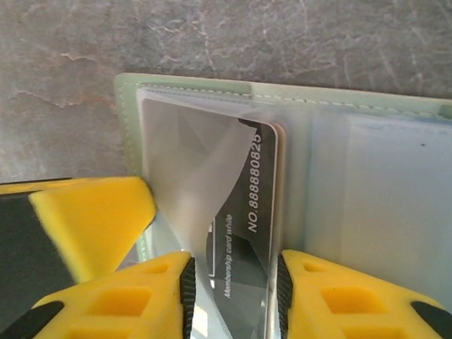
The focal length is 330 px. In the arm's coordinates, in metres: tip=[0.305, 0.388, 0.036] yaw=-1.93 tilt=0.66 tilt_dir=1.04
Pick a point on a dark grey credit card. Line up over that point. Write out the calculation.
Dark grey credit card: at (252, 194)
Where the gripper would land: (252, 249)
Gap right in the image ≈ 0.000 m
Gap up in the image ≈ 0.018 m
Image right, in the arm's axes = (cos(yaw), sin(yaw)) = (cos(-1.93), sin(-1.93)) = (-0.352, -0.936)
Image up, in the arm's axes = (-sin(yaw), cos(yaw)) = (0.936, -0.352)
Move = gap right × image right + gap up × image up = 0.000 × (-0.352, -0.936) + 0.018 × (0.936, -0.352) = (0.017, -0.006) m
Target = tip + move = (0.305, 0.388) + (0.017, -0.006) = (0.322, 0.382) m
Length of the move = √(0.017² + (-0.006)²) = 0.018 m
Lined up before the move (within 0.02 m)? 0.018 < 0.02, so yes
